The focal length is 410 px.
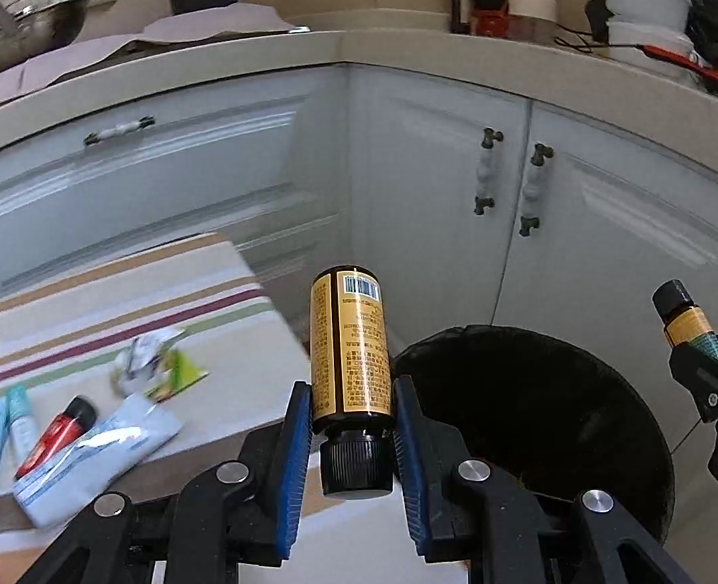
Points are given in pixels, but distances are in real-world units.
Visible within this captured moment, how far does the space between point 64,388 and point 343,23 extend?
2.974ft

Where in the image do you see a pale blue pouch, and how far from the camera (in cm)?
(98,461), 16.4 cm

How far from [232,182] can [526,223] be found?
497 mm

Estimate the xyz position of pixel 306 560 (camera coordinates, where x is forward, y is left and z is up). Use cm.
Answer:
(15.2, 2.2, -11.8)

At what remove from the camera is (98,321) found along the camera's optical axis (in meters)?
0.286

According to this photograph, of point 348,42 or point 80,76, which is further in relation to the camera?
point 348,42

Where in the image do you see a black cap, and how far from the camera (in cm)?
(81, 412), 19.4 cm

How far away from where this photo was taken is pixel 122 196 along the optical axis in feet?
1.923

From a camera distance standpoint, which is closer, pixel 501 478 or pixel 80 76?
pixel 501 478

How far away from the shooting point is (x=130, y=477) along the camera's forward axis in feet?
0.590

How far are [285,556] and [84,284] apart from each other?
365 mm

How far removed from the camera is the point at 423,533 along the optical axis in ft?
0.220

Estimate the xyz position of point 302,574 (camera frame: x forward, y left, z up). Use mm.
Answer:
(147, 24, -122)

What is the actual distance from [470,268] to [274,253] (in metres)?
0.404

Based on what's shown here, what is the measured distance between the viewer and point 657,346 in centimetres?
37.0

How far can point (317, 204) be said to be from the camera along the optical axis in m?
0.815

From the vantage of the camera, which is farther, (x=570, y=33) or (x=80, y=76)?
(x=570, y=33)

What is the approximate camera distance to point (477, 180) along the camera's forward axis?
1.622 ft

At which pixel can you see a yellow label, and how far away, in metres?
(351,351), 0.115 metres

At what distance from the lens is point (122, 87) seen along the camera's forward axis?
19.05 inches
